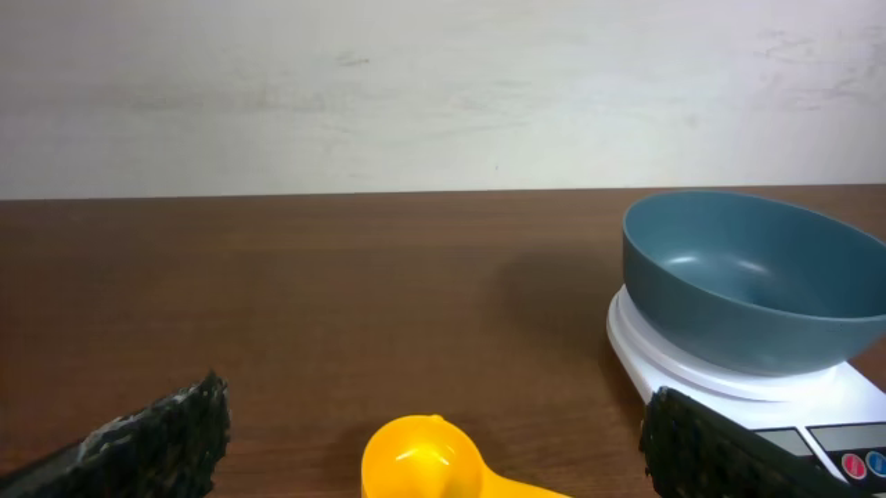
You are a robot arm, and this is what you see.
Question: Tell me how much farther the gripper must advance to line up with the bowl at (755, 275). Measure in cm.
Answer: Around 24.7 centimetres.

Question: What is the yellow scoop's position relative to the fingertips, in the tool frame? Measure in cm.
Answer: Left by 1.1 centimetres, down by 14.2 centimetres, forward by 10.0 centimetres.

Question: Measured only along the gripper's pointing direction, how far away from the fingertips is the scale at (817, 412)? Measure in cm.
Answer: Around 13.5 centimetres.

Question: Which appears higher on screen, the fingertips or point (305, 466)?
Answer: The fingertips.

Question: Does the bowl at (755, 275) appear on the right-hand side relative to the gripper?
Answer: Yes.

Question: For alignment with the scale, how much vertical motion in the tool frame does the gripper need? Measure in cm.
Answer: Down by 14.3 centimetres.

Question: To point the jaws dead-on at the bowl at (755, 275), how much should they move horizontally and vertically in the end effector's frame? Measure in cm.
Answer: Right by 25.4 centimetres, down by 10.7 centimetres.

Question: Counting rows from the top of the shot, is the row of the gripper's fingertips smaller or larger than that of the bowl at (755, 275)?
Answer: Larger.

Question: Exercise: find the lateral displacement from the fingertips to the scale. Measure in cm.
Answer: Right by 23.5 centimetres.

